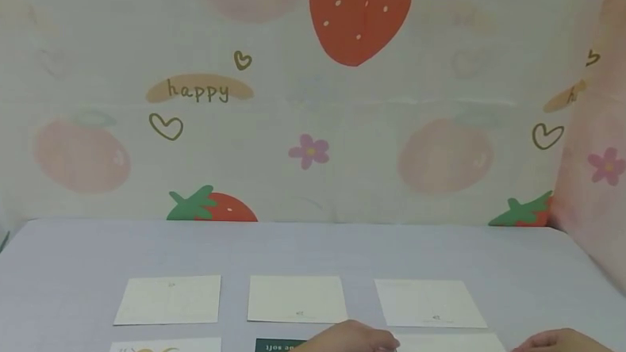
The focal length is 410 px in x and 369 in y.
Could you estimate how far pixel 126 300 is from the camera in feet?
1.925

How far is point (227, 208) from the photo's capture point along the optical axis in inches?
29.46

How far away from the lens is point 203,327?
0.560 meters

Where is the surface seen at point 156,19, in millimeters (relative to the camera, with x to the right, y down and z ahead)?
(-215, -238, 538)

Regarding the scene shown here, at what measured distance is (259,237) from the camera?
751 mm

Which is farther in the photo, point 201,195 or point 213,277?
point 201,195

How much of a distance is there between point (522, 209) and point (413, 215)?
0.196m

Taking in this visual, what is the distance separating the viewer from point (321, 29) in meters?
0.577

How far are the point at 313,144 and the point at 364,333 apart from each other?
343 mm

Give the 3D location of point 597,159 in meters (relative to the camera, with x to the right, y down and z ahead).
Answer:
(0.485, -0.031, 0.750)

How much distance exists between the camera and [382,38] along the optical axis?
0.593 m

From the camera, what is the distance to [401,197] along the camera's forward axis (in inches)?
30.17

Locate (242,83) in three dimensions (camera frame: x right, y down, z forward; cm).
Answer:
(-10.7, -15.5, 60.6)

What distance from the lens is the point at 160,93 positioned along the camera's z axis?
0.603 metres

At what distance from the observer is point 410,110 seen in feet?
2.187

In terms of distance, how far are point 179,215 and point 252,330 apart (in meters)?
0.290

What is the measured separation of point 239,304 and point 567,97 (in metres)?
0.599

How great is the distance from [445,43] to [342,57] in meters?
0.148

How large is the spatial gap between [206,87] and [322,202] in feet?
1.035

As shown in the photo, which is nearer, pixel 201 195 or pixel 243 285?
pixel 243 285
